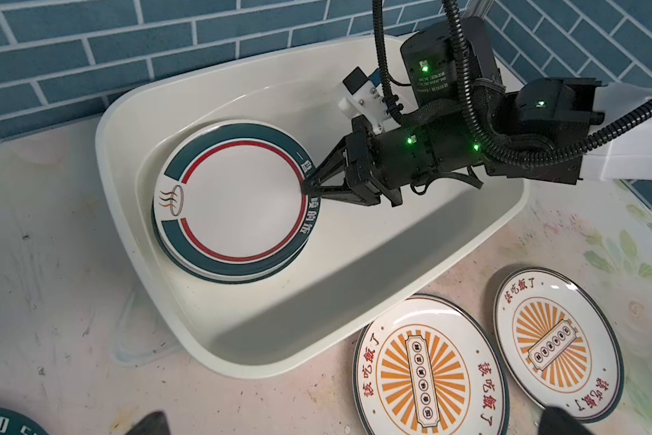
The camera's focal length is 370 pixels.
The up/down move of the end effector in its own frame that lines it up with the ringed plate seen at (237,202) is 101 millimeters down.
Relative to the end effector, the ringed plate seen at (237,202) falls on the left.
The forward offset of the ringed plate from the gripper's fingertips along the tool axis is 334 millimeters.
